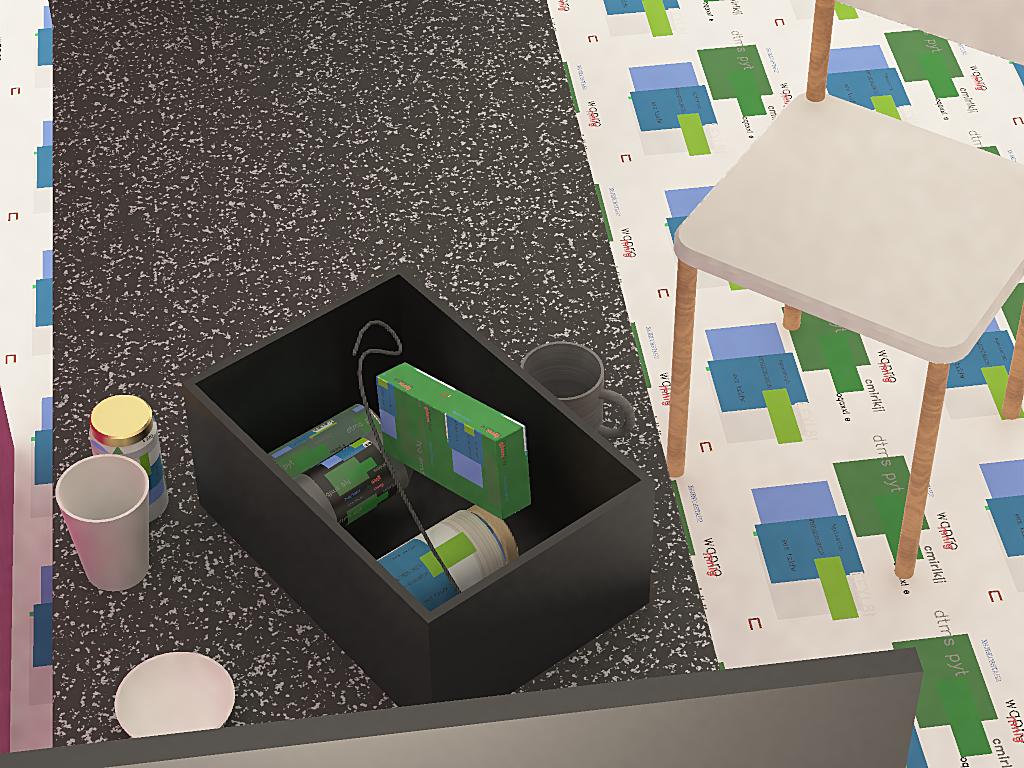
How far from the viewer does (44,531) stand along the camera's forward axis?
344.3cm

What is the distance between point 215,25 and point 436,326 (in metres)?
0.77

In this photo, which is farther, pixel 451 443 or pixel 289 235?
pixel 289 235

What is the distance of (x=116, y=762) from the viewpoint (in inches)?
56.33

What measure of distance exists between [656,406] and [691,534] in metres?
0.27

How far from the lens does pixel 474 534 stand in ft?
7.16

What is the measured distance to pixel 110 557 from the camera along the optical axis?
219.6 cm

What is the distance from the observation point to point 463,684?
2084 millimetres

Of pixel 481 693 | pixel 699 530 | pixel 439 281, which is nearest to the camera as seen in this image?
pixel 481 693

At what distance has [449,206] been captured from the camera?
8.670 feet

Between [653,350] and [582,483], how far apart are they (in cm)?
152.3

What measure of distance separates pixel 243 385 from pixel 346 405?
0.506 ft

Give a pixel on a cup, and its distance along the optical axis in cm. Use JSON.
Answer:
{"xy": [108, 518], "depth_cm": 225.7}

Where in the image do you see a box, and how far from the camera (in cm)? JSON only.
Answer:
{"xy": [454, 440], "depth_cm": 213.1}

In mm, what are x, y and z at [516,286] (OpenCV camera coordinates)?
(5, -106, 2546)

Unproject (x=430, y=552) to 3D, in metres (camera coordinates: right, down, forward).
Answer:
(-0.076, 0.156, 2.164)

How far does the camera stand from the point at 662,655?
7.149 feet

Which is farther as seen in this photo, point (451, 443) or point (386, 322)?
point (386, 322)

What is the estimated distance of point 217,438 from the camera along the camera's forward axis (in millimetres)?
2192
